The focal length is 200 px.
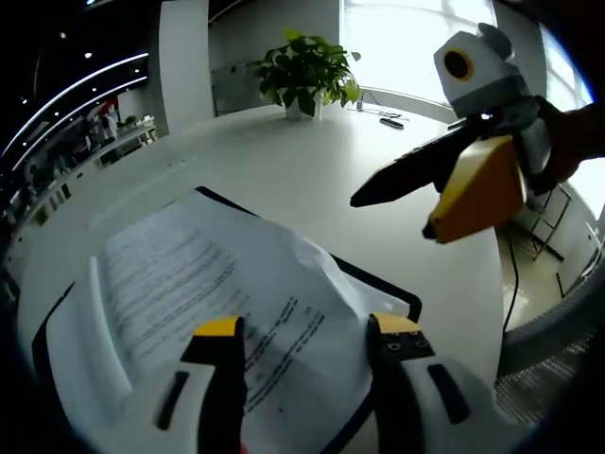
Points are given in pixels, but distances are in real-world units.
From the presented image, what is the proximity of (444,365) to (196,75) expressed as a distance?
305.7 cm

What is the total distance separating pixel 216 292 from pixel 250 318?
35 millimetres

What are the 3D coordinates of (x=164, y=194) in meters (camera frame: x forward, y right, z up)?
(0.267, -0.235, 0.054)

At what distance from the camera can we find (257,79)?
2189 mm

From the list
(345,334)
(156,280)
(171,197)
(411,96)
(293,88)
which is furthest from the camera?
(411,96)

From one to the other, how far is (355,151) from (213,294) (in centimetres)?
35.9

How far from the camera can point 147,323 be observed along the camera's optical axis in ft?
0.336

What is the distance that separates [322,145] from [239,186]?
0.735ft

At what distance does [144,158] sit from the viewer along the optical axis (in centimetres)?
47.0

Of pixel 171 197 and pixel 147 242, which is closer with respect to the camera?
pixel 147 242

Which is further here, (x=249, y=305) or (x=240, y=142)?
(x=240, y=142)

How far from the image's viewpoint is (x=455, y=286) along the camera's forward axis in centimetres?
13.8

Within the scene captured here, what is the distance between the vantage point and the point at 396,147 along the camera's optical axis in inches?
16.61

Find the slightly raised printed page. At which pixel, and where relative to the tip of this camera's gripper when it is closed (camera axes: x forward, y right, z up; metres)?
(190, 275), offset (0.027, -0.099, 0.018)

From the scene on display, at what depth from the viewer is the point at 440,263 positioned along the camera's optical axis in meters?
0.159

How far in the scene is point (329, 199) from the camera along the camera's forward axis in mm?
240

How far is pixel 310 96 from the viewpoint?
0.517m

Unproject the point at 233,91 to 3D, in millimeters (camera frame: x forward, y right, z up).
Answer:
(2445, -1123, 2114)

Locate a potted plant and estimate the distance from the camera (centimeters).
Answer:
(307,71), 46.1 centimeters
